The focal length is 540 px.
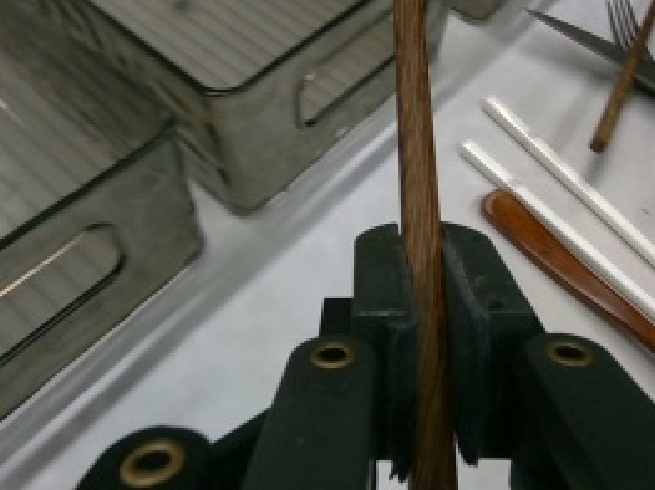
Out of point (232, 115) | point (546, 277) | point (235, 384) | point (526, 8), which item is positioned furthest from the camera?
point (526, 8)

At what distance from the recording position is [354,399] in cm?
6.3

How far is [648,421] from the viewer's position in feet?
0.180

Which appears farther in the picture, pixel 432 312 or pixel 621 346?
pixel 621 346

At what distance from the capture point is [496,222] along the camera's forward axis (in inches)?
9.28

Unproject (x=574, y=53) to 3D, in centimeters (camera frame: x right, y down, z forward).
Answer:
(14.3, -11.1, 29.8)

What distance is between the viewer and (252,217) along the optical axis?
0.240m

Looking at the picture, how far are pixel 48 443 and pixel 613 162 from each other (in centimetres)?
27.2

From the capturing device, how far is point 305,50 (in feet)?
0.610

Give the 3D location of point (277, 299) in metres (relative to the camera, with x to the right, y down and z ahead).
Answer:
(-0.020, 0.022, 0.222)

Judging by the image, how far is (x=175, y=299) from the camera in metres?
0.221

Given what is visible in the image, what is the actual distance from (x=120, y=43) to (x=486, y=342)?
0.171m

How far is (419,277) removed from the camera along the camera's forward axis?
9.4 centimetres

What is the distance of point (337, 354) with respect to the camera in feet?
0.240

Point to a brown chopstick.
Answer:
(414, 120)

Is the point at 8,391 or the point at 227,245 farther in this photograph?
the point at 227,245

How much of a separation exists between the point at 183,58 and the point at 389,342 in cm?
24.9
